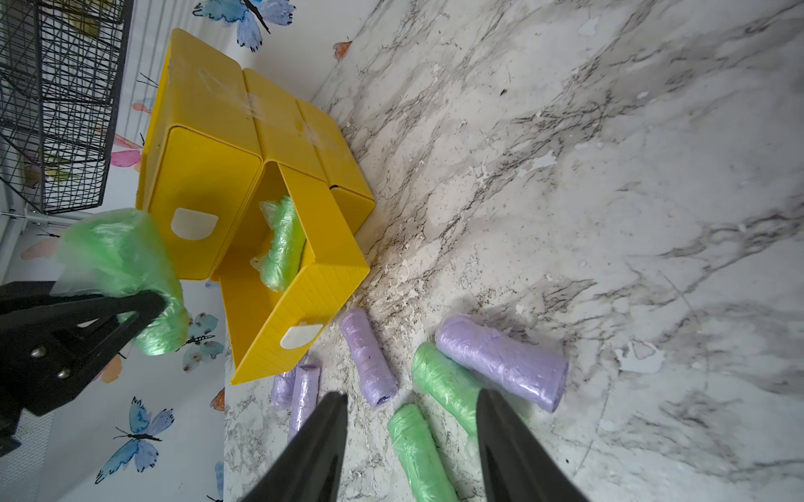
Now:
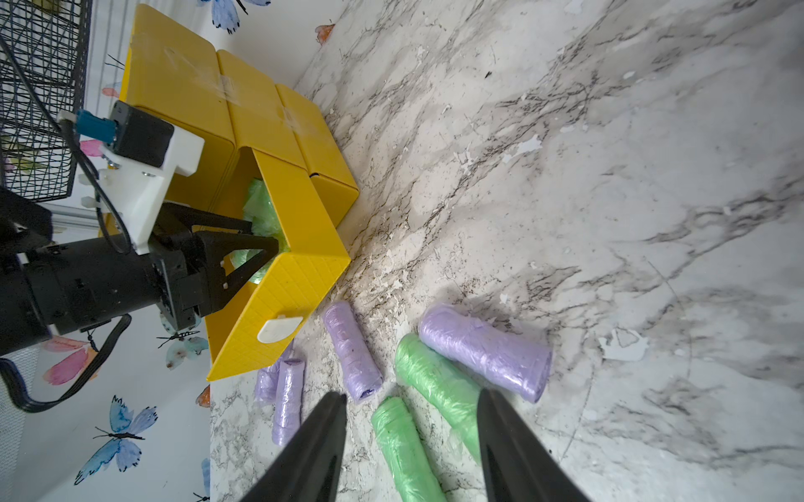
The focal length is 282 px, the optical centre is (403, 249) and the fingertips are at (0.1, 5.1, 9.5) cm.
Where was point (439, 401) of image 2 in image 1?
[456, 408]
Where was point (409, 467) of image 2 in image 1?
[425, 474]
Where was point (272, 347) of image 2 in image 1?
[292, 353]
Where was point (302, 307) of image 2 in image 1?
[322, 315]
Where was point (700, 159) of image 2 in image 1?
[714, 177]
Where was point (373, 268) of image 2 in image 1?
[389, 277]
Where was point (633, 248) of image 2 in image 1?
[649, 262]
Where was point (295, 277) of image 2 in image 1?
[318, 286]
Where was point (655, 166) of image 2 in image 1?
[669, 183]
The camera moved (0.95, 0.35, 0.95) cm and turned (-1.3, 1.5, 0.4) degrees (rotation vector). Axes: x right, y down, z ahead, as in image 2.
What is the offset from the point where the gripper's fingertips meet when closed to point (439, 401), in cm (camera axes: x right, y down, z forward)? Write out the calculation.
Same point in image 1: (456, 408)
Lens distortion: small
Corrected for the turn = (456, 408) rotated by (1.3, -1.5, -0.4) degrees = (449, 399)
Parallax in x = 449 − 439 = 10 px
Pixels from centre = 449 − 403 = 46 px
Depth = (focal length × move right − pixels from centre × move ahead) ÷ parallax = (282 × 0.95 − 46 × 0.95) ÷ 10 = (267.9 − 43.7) ÷ 10 = 224.2 ÷ 10 = 22.4 cm
Right of the camera ≈ 2.8 cm
Down from the camera ≈ 11.3 cm
From the fingertips = (right, down, depth) − fingertips = (2.8, 11.3, 22.4) − (0.1, 5.1, 9.5) = (2.7, 6.2, 12.9) cm
Would closing now pinch that exact spot? no
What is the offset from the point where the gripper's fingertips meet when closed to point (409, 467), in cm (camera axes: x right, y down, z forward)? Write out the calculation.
Same point in image 1: (425, 474)
Lens distortion: small
Corrected for the turn = (425, 474) rotated by (1.3, -1.5, -0.4) degrees = (419, 463)
Parallax in x = 419 − 409 = 10 px
Pixels from centre = 419 − 403 = 16 px
Depth = (focal length × move right − pixels from centre × move ahead) ÷ parallax = (282 × 0.95 − 16 × 0.95) ÷ 10 = (267.9 − 15.2) ÷ 10 = 252.7 ÷ 10 = 25.3 cm
Right of the camera ≈ 0.5 cm
Down from the camera ≈ 18.3 cm
From the fingertips = (right, down, depth) − fingertips = (0.5, 18.3, 25.3) − (0.1, 5.1, 9.5) = (0.4, 13.2, 15.8) cm
Would closing now pinch that exact spot? no
